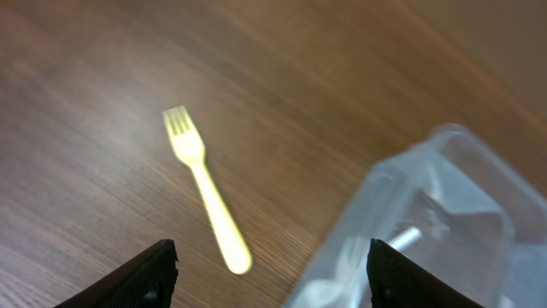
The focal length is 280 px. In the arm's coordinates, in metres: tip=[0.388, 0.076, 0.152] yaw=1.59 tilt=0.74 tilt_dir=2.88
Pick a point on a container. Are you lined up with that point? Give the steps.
Container: at (443, 201)
Where the gripper would land if it went straight down: (228, 235)
Error right in the image ≈ 0.229 m
Error up in the image ≈ 0.036 m
Image right, in the arm's axes = (cos(yaw), sin(yaw)) = (cos(1.59), sin(1.59)) = (-0.019, 1.000)
Image up, in the arm's axes = (-sin(yaw), cos(yaw)) = (-1.000, -0.019)
Move = error right · image right + error up · image up = 0.229 · (-0.019, 1.000) + 0.036 · (-1.000, -0.019) = (-0.040, 0.228) m
Goal = tip + move = (0.388, 0.076) + (-0.040, 0.228) = (0.348, 0.304) m
Distance to move = √((-0.040)² + 0.228²) = 0.231 m
Lined up (within 0.02 m)? 0.231 ≥ 0.02, so no
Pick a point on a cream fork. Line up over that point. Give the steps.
Cream fork: at (189, 146)
Where the gripper would land if it went straight down: (228, 235)
Error right in the image ≈ -0.040 m
Error up in the image ≈ 0.080 m
Image right, in the arm's axes = (cos(yaw), sin(yaw)) = (cos(1.59), sin(1.59)) = (-0.019, 1.000)
Image up, in the arm's axes = (-sin(yaw), cos(yaw)) = (-1.000, -0.019)
Move = error right · image right + error up · image up = -0.040 · (-0.019, 1.000) + 0.080 · (-1.000, -0.019) = (-0.079, -0.042) m
Goal = tip + move = (0.388, 0.076) + (-0.079, -0.042) = (0.309, 0.034) m
Distance to move = √((-0.079)² + (-0.042)²) = 0.089 m
Already lined up (within 0.02 m)? 0.089 ≥ 0.02, so no
